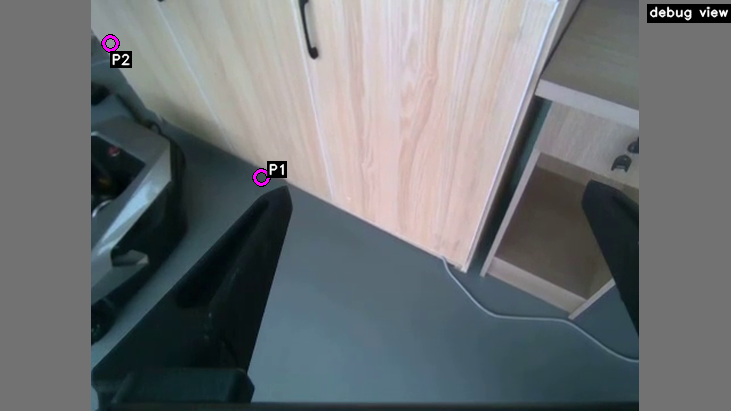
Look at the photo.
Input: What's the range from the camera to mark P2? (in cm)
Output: 111.2
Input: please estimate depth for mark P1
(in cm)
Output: 128.1
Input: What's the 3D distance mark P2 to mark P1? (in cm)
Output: 53.1
